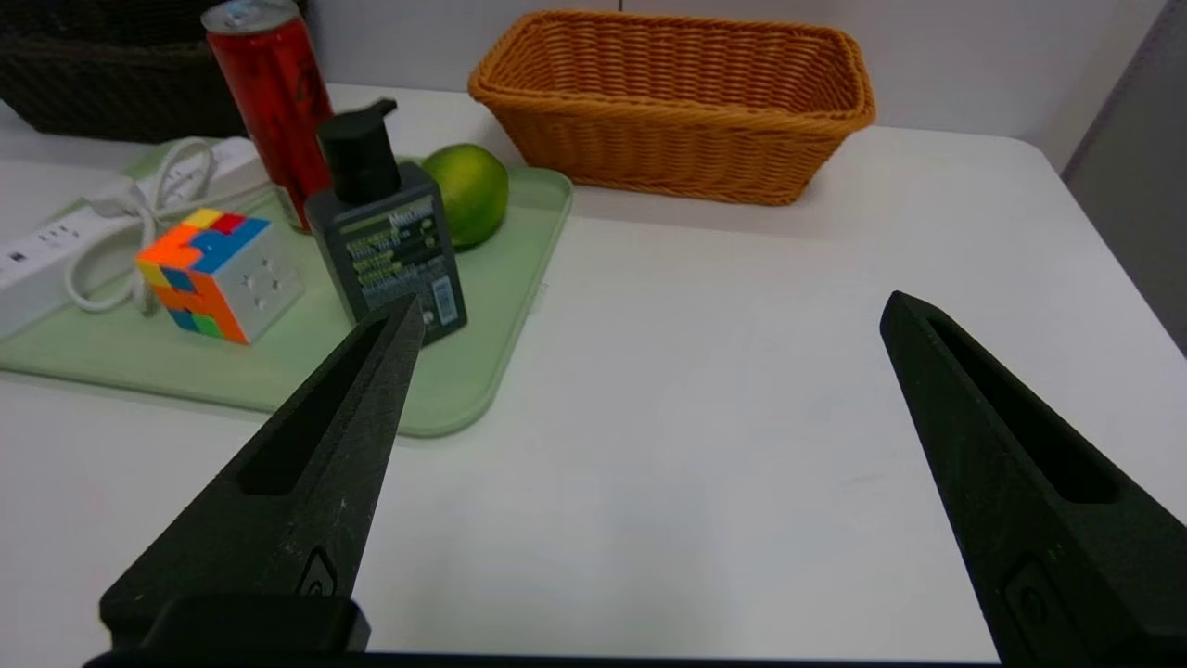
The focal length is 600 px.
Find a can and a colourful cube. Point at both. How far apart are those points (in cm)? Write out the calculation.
Can: pixel (257, 33), depth ≈ 34.2 cm
Colourful cube: pixel (216, 267), depth ≈ 33.0 cm
Gap across the image ≈ 13.6 cm
Depth gap = 34.2 − 33.0 = 1.2 cm
Total distance = √(gap across the image² + depth gap²) = √(13.6² + 1.2²) = 13.7 cm
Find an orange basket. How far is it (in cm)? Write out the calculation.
Location: (698, 122)
Edge pixels: (472, 95), (872, 119)
Size in the image = √((872 − 472)² + (119 − 95)²) = 401 px
True size ≈ 27.0 cm
Distance from the camera = focal length × true size ÷ size in the image = 600 × 27.0 ÷ 401 = 40.4 cm
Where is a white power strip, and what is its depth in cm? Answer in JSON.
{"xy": [34, 256], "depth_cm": 37.7}
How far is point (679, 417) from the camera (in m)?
0.328
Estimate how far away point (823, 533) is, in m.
0.279
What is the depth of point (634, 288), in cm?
40.5
